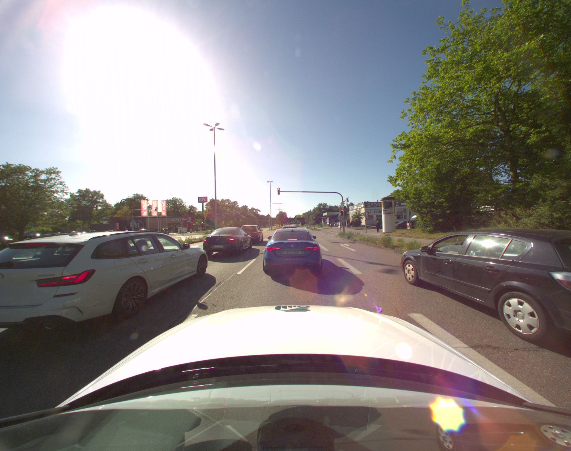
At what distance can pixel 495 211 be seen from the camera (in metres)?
11.9

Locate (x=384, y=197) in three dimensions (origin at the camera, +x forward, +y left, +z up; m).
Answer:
(23.98, -10.64, 3.00)

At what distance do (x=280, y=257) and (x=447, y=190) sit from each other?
1354 cm

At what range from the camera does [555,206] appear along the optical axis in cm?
905

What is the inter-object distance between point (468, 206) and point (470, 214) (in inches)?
47.3

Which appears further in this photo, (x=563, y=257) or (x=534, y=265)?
(x=534, y=265)

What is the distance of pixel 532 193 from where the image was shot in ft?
33.9

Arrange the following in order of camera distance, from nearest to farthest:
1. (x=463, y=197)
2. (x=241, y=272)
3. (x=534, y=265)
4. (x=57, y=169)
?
(x=534, y=265) < (x=241, y=272) < (x=463, y=197) < (x=57, y=169)

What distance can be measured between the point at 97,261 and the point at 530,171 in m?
19.6

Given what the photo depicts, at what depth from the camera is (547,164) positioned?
11.4 metres

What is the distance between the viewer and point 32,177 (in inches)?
803

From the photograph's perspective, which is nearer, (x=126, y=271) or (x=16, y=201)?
(x=126, y=271)

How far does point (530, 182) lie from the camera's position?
10.2 meters

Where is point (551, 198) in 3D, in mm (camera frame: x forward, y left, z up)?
(9342, -11458, 1119)

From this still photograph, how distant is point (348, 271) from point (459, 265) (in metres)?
3.27

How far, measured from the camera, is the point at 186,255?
552 centimetres

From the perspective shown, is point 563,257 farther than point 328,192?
No

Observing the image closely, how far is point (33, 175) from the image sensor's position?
21.9 metres

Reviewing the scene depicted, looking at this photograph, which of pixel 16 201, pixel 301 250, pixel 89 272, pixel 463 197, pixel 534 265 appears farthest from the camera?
pixel 16 201

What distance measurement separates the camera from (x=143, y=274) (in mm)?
3908

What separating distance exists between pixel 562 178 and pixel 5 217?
39988 millimetres

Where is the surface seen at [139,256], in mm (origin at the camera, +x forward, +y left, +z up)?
(3973, 2778, -590)

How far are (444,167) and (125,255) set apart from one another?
17.8m
